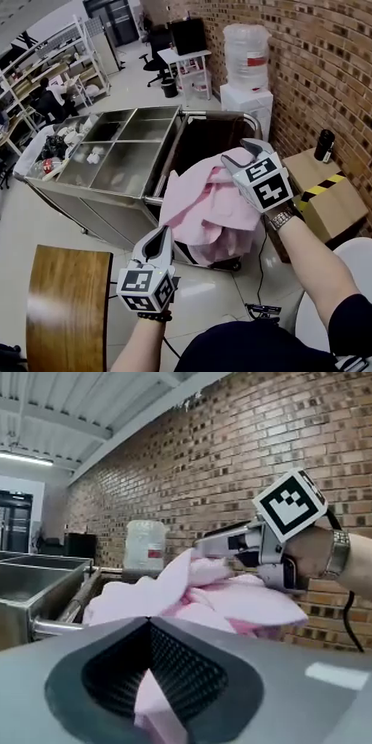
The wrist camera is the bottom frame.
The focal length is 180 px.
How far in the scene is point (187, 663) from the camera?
0.082 metres

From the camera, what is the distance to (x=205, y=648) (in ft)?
0.258

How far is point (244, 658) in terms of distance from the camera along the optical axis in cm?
7.2

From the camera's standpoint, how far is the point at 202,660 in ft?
0.243

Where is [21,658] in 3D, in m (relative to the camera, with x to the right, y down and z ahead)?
(-0.062, 0.044, 0.050)

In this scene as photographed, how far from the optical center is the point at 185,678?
83 mm

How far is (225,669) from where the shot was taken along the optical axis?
0.064 m

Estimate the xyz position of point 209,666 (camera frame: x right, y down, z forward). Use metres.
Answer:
(0.011, 0.044, 0.071)

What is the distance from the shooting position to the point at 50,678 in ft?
0.152

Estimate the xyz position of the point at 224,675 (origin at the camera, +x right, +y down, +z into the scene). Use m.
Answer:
(0.015, 0.043, 0.063)

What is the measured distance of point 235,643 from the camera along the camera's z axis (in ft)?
0.277

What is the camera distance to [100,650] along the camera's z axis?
0.229ft
